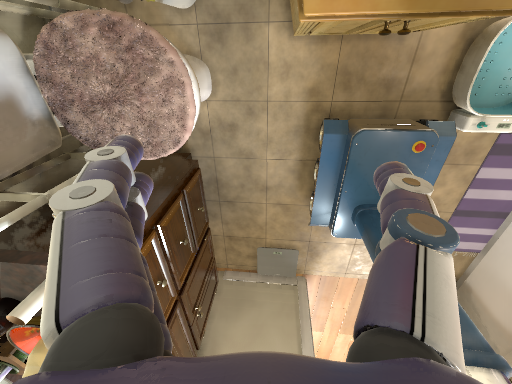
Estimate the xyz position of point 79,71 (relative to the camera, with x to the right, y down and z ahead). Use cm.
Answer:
(-46.9, -32.0, 57.4)

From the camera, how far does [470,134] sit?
3.408 feet

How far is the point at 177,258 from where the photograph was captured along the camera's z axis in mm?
924

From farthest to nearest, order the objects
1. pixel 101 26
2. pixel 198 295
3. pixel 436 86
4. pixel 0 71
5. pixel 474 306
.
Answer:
pixel 474 306 → pixel 198 295 → pixel 436 86 → pixel 0 71 → pixel 101 26

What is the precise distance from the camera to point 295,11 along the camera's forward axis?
0.68 meters

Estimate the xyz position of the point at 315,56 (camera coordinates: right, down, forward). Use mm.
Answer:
(258, -588, 938)

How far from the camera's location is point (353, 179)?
0.93m

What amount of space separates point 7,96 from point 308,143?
1101 millimetres

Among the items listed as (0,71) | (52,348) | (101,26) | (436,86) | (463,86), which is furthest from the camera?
(436,86)

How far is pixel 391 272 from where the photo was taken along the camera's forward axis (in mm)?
62

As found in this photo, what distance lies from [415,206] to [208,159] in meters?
1.23

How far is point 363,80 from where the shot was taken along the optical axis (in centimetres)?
96.7

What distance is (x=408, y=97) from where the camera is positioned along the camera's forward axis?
984mm

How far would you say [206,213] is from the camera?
128.4 cm

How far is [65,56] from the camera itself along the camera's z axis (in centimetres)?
55.9

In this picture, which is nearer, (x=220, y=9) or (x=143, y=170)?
(x=220, y=9)

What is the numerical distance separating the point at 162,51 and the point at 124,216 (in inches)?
24.27

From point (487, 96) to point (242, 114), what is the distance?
1.08 m

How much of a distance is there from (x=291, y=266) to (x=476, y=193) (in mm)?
1179

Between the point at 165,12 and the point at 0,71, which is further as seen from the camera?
the point at 165,12

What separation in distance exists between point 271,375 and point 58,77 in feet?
2.77

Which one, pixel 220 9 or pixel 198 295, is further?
pixel 198 295

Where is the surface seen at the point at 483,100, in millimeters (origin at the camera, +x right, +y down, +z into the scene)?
(991, -399, 941)
